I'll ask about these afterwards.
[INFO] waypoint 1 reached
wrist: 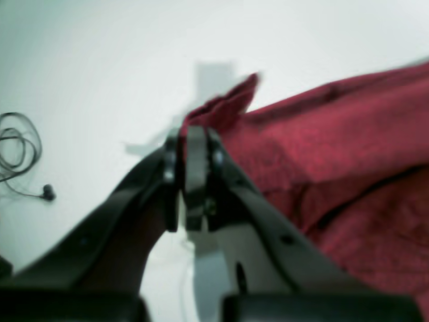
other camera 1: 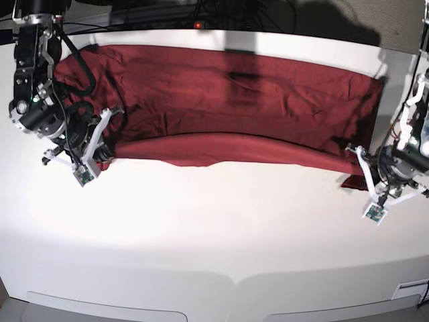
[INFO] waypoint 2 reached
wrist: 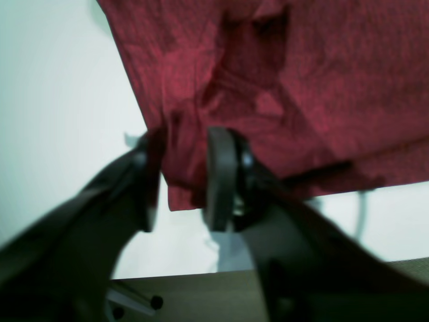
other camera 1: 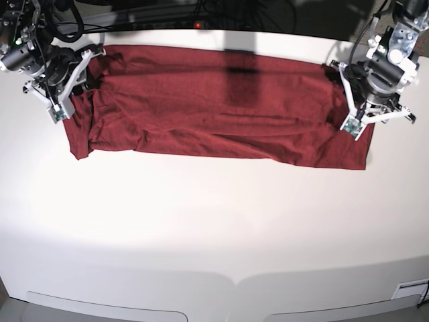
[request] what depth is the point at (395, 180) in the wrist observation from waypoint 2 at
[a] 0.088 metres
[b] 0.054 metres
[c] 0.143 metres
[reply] [c] 0.143 metres
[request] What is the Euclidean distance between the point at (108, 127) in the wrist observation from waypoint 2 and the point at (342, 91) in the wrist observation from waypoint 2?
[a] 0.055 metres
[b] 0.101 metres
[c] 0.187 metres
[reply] [c] 0.187 metres
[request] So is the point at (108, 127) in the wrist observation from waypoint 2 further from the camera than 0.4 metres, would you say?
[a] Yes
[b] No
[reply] [b] No
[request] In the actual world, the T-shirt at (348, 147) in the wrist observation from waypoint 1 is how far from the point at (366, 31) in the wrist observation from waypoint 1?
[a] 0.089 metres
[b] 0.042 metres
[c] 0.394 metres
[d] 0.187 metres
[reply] [a] 0.089 metres
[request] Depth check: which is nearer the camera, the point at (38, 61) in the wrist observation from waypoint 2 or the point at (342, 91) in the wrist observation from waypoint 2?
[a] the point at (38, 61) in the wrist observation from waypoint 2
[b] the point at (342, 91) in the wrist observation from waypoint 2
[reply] [b] the point at (342, 91) in the wrist observation from waypoint 2
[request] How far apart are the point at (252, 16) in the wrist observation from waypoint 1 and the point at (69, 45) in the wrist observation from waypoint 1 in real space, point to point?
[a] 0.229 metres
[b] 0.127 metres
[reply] [a] 0.229 metres
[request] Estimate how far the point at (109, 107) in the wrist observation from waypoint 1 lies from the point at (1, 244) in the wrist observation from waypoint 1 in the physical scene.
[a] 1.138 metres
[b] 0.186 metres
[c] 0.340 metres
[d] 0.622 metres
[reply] [c] 0.340 metres
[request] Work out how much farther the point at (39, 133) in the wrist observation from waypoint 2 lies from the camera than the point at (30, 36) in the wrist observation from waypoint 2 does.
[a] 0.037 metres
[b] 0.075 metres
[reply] [a] 0.037 metres
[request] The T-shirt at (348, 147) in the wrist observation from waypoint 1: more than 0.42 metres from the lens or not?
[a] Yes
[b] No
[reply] [b] No
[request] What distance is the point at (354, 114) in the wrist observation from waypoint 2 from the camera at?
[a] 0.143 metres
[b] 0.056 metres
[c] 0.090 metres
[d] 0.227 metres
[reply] [a] 0.143 metres
